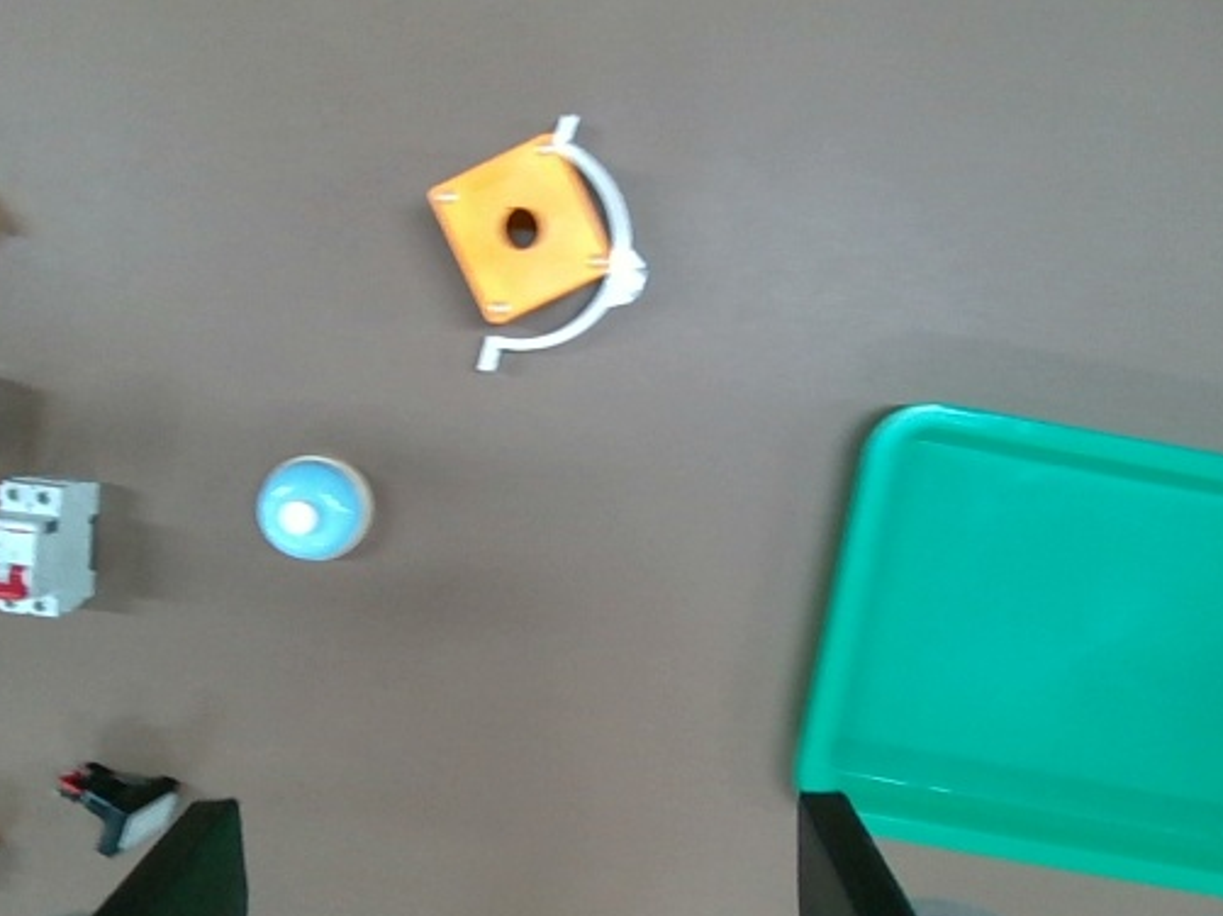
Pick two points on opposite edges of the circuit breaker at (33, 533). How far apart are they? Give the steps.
Physical size ≈ 7.6 cm
Opposite edges: (29, 612), (37, 478)
Size in the image = √((37 - 29)² + (612 - 478)²) = 134 px
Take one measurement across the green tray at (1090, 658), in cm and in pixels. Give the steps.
Physical size ≈ 25.7 cm
Opposite edges: (1059, 865), (1136, 443)
Size in the image = √((1136 - 1059)² + (865 - 443)²) = 429 px
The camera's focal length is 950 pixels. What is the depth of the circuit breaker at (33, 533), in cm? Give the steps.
Depth = focal length × physical size / size in the image = 950 × 7.6 / 134 = 53.9 cm
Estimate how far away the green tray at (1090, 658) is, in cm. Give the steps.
Depth = focal length × physical size / size in the image = 950 × 25.7 / 429 = 56.9 cm
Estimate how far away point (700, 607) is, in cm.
57.8
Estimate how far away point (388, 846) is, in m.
0.603
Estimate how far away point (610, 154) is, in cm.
54.4
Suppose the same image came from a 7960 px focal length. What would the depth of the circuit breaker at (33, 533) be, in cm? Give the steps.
Depth = focal length × physical size / size in the image = 7960 × 7.6 / 134 = 451.5 cm
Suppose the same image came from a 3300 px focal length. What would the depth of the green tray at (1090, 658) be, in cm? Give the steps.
Depth = focal length × physical size / size in the image = 3300 × 25.7 / 429 = 197.7 cm
